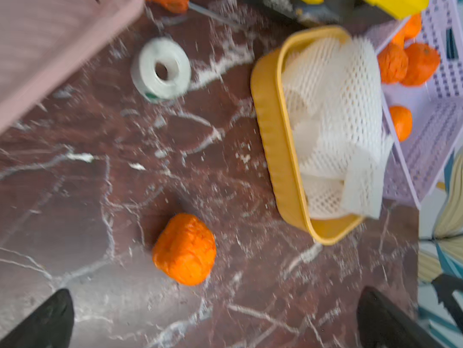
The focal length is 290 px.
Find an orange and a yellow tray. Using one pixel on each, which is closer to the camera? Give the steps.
Orange: at (399, 112), depth ≈ 50.6 cm
Yellow tray: at (328, 230), depth ≈ 37.1 cm
Depths: 37.1 < 50.6
Closer: yellow tray
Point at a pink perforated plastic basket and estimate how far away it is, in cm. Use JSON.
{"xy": [439, 103], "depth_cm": 64.4}
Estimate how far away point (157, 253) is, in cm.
27.8
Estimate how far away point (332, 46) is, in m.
0.361
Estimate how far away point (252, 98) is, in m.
0.378
